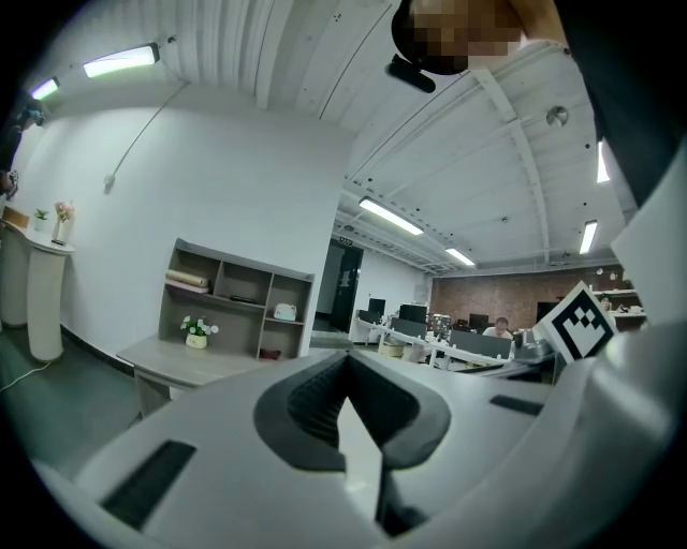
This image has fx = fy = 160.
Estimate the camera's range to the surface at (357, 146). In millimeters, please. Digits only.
1623
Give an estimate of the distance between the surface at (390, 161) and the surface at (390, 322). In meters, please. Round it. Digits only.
2.72
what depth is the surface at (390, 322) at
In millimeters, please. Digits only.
3057
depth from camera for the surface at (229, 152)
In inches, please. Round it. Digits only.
34
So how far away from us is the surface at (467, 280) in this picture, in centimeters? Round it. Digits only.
449
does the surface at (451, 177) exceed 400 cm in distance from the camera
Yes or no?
No.
